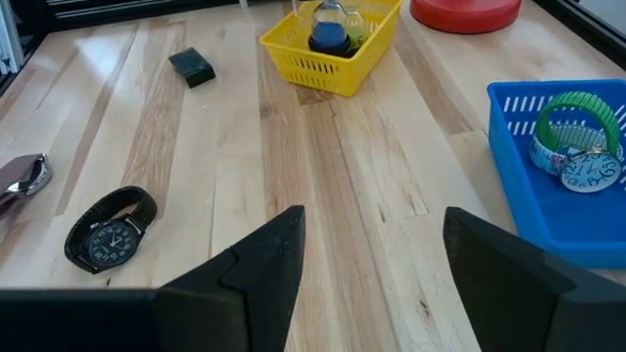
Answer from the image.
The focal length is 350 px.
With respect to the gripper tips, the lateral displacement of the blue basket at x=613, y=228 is 19.0 centimetres right.
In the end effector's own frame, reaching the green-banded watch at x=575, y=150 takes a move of 17.6 centimetres right, 3.2 centimetres down and 16.7 centimetres forward.
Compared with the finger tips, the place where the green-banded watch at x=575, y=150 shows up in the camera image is higher.
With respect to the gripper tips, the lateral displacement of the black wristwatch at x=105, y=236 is 18.4 centimetres left.
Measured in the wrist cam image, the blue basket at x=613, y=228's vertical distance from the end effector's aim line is 7.9 centimetres down.
